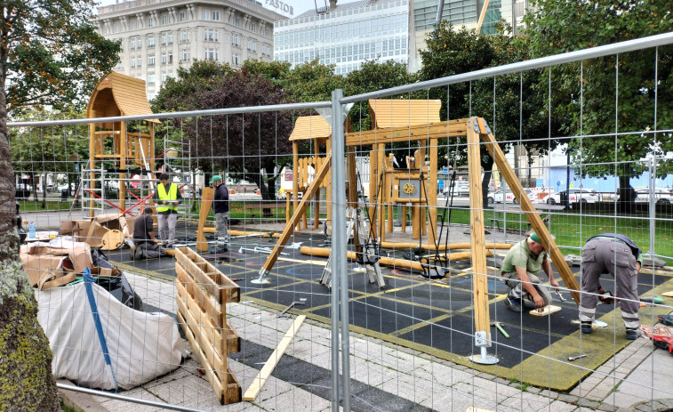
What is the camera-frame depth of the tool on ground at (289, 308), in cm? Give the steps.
Opposite edges: (277, 316), (306, 299)
Actual size across the line of sight ≈ 42.5 cm
Apparent size = sqrt((306 - 277)^2 + (316 - 299)^2) = 34 px
Focal length ≈ 480 px
Distance from the camera = focal length * actual size / apparent size = 480 * 42.5 / 34 = 600.0 cm
